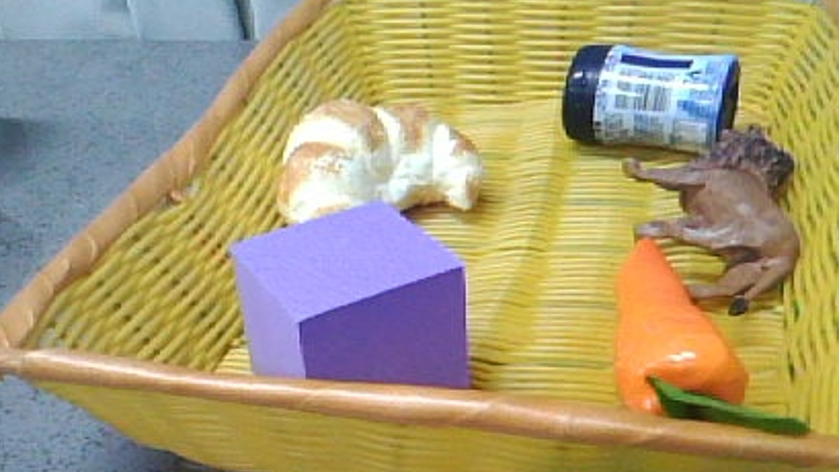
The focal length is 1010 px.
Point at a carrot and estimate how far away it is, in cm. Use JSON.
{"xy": [667, 341], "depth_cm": 32.2}
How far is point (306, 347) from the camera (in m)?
0.309
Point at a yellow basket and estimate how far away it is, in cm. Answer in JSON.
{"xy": [126, 327], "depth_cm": 36.6}
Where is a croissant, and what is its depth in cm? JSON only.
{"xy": [353, 152], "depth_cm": 45.3}
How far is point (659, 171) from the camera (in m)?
0.448
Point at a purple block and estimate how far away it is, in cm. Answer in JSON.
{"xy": [353, 296], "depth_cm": 31.3}
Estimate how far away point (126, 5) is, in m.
0.744
